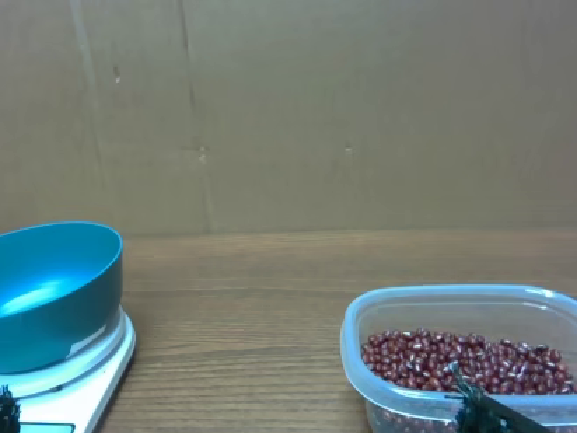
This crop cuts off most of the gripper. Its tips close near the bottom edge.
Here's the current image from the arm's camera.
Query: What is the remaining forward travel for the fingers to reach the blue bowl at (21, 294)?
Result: 30.6 centimeters.
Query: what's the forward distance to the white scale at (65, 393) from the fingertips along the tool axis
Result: 19.4 centimeters.
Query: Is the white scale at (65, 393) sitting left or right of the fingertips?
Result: Left.
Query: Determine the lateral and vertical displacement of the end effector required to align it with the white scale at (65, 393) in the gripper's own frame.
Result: Left: 13.4 centimeters, down: 16.9 centimeters.
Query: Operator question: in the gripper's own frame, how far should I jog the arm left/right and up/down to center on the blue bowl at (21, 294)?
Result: Left: 21.3 centimeters, down: 14.9 centimeters.
